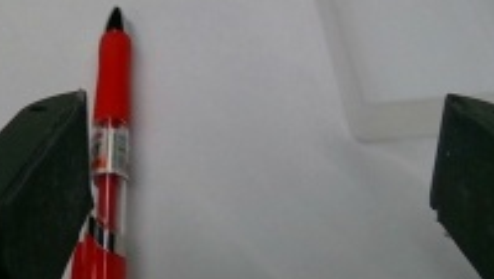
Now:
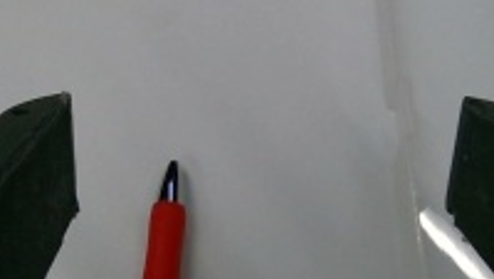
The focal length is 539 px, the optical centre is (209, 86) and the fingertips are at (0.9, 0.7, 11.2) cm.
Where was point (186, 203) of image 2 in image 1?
[131, 36]
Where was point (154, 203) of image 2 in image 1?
[102, 36]
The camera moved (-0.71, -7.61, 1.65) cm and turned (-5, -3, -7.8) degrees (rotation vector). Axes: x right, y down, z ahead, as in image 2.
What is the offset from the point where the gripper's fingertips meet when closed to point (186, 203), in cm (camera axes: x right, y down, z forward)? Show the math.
Match in image 1: (131, 36)
Lens distortion: small
Corrected for the turn = (131, 36) rotated by (5, 3, 7.8) degrees = (169, -20)
Parallax in y = -20 − 203 = -223 px
Pixels from centre = -20 − 86 = -106 px
Depth = (focal length × move down − pixels from centre × move ahead) / parallax = (539 × (-7.61) − (-106) × 1.65) / (-223) = (-4101.79 − (-174.9)) / (-223) = -3926.89 / (-223) = 17.6 cm
Right of the camera = (x − centre x) × depth / focal length = (186 − 209) × 17.6 / 539 = -0.8 cm
Down from the camera = (y − centre y) × depth / focal length = (203 − 86) × 17.6 / 539 = 3.8 cm
From the fingertips = (right, down, depth) − fingertips = (-0.8, 3.8, 17.6) − (0.9, 0.7, 11.2) = (-1.7, 3.1, 6.4) cm
Would the fingertips close on that exact spot? no
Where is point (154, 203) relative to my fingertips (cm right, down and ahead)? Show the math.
Match in image 1: (102, 36)
Lens distortion: small
Corrected for the turn = (102, 36) rotated by (5, 3, 7.8) degrees = (141, -23)
Parallax in y = -23 − 203 = -226 px
Pixels from centre = -23 − 86 = -109 px
Depth = (focal length × move down − pixels from centre × move ahead) / parallax = (539 × (-7.61) − (-109) × 1.65) / (-226) = (-4101.79 − (-179.85)) / (-226) = -3921.94 / (-226) = 17.4 cm
Right of the camera = (x − centre x) × depth / focal length = (154 − 209) × 17.4 / 539 = -1.8 cm
Down from the camera = (y − centre y) × depth / focal length = (203 − 86) × 17.4 / 539 = 3.8 cm
From the fingertips = (right, down, depth) − fingertips = (-1.8, 3.8, 17.4) − (0.9, 0.7, 11.2) = (-2.7, 3.1, 6.2) cm
Would the fingertips close on that exact spot? no
